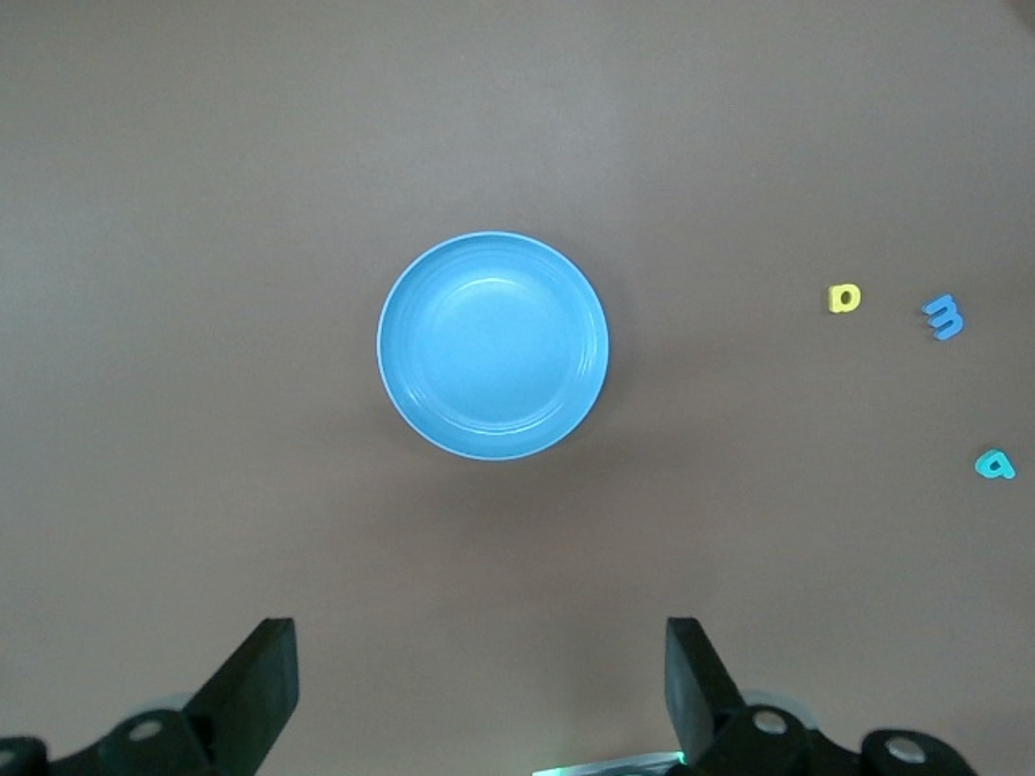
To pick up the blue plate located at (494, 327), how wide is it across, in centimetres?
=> 19.4 centimetres
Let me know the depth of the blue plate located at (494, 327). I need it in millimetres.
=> 546 millimetres
